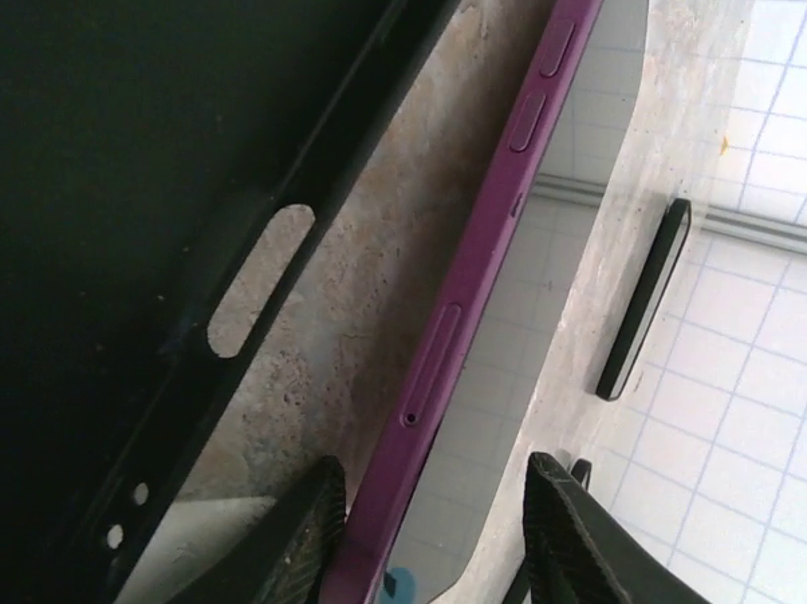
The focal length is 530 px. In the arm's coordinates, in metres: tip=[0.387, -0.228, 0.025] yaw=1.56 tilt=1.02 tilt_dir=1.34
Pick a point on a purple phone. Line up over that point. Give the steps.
Purple phone: pixel (353, 577)
Where the gripper would land: (361, 443)
Gap right in the picture ≈ -0.022 m
Gap up in the picture ≈ 0.004 m
Picture right, in the arm's axes = (cos(yaw), sin(yaw)) = (cos(1.56), sin(1.56)) = (0.011, 1.000)
Picture up, in the arm's axes = (-sin(yaw), cos(yaw)) = (-1.000, 0.011)
Move = gap right × picture right + gap up × picture up = -0.022 × (0.011, 1.000) + 0.004 × (-1.000, 0.011) = (-0.004, -0.022) m
Goal = tip + move = (0.387, -0.228) + (-0.004, -0.022) = (0.383, -0.250) m
Length of the move = √((-0.004)² + (-0.022)²) = 0.022 m
Lined up to begin with (within 0.02 m)? 0.022 ≥ 0.02, so no
